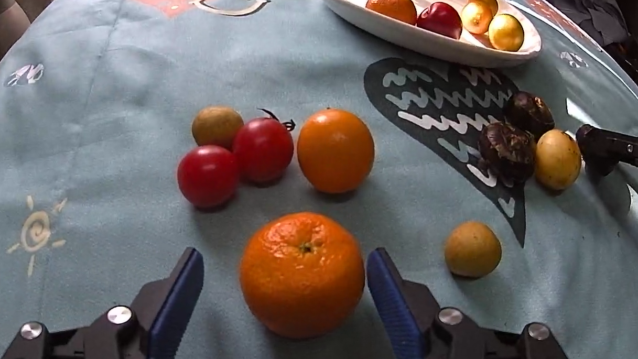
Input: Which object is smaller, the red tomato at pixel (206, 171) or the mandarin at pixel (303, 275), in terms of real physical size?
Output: the red tomato
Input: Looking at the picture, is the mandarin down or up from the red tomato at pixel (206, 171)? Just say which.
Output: down
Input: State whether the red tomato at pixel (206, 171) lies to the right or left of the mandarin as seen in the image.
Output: left
